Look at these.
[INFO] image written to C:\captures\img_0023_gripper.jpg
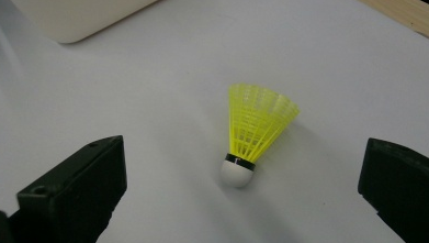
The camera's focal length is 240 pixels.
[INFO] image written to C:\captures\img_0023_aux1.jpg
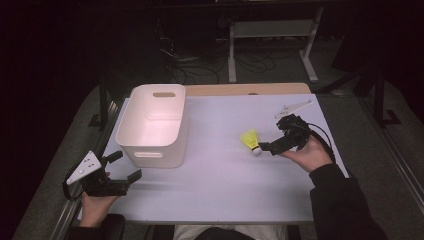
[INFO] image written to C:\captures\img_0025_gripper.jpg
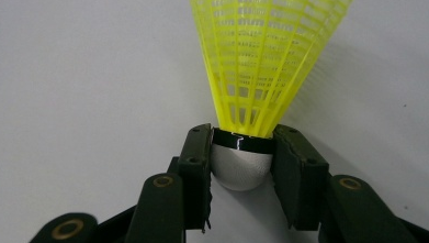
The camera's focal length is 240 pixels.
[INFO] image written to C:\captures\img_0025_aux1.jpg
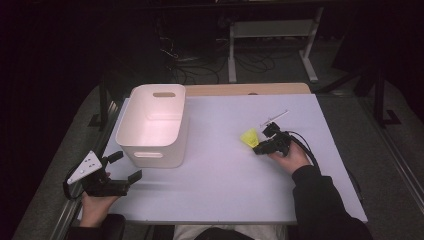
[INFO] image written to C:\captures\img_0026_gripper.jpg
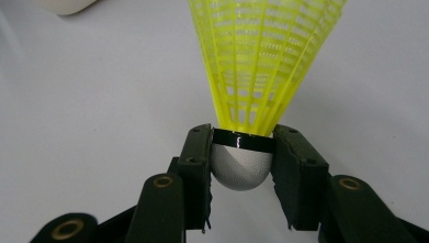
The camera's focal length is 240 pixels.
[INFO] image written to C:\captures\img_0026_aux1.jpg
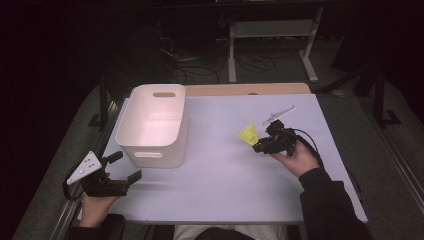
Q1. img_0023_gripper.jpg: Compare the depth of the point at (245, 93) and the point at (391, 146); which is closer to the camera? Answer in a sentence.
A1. Measured from the camera, the closer of the point at (245, 93) and the point at (391, 146) is the point at (391, 146).

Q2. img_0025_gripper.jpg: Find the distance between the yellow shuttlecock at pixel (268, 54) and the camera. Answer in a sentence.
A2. By my estimate, the yellow shuttlecock at pixel (268, 54) is 0.069 metres from the camera.

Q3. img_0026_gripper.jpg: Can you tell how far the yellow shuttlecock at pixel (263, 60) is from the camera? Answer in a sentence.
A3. The yellow shuttlecock at pixel (263, 60) has a depth from the camera of 0.069 metres.

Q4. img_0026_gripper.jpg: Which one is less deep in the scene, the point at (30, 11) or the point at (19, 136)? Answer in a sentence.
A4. Looking at the point at (30, 11) and the point at (19, 136), the camera sits closer to the point at (19, 136).

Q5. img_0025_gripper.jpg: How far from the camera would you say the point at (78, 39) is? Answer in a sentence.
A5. From the lens, the point at (78, 39) is about 0.157 metres away.

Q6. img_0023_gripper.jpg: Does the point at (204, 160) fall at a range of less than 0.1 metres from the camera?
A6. no

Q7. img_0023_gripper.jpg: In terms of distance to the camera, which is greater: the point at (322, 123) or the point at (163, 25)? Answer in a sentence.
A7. Of the two, the point at (322, 123) and the point at (163, 25), the farther is the point at (163, 25).

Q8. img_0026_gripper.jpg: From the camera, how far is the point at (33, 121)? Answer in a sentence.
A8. From the lens, the point at (33, 121) is about 0.216 metres away.

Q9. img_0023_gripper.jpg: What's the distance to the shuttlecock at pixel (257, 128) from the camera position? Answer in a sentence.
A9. Seen from the camera, the shuttlecock at pixel (257, 128) lies at a depth of 0.190 metres.

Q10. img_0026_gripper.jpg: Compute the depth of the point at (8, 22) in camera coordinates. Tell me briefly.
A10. The scene depth at the point at (8, 22) is 0.272 metres.

